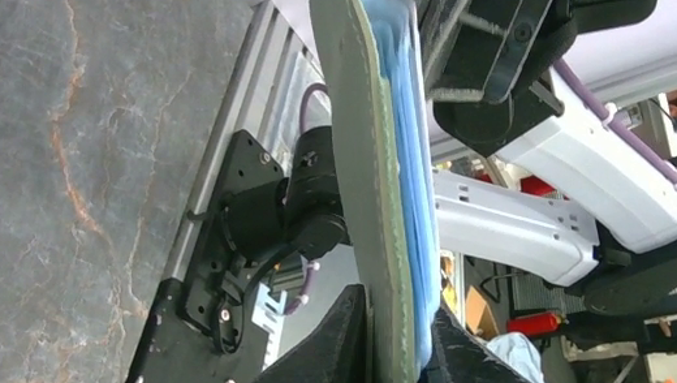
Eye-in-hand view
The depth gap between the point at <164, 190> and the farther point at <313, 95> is 24 cm.
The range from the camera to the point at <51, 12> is 41 cm.
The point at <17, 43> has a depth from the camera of 38 cm.
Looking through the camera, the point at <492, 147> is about 34 cm away.
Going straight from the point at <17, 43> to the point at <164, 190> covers 13 cm.
